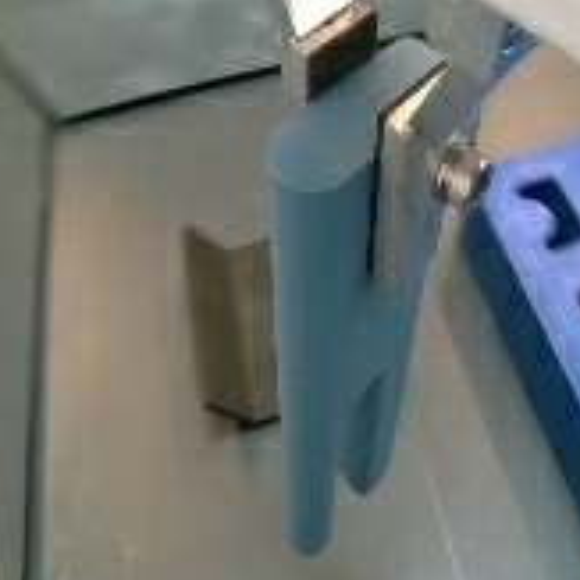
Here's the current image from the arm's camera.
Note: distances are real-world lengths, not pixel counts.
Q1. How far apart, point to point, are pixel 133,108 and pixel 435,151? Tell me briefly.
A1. Close to 49.0 cm.

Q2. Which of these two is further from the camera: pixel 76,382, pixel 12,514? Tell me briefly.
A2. Farther: pixel 76,382

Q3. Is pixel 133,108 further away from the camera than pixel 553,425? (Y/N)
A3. Y

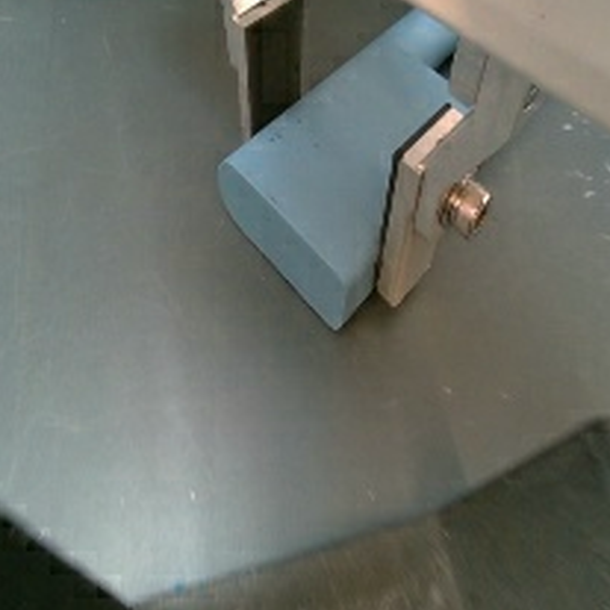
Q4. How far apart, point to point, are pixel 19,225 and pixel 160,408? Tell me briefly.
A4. Close to 6.9 cm.

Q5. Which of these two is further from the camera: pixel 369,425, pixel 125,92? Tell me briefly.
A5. Farther: pixel 125,92

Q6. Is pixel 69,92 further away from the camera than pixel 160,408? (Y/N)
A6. Y

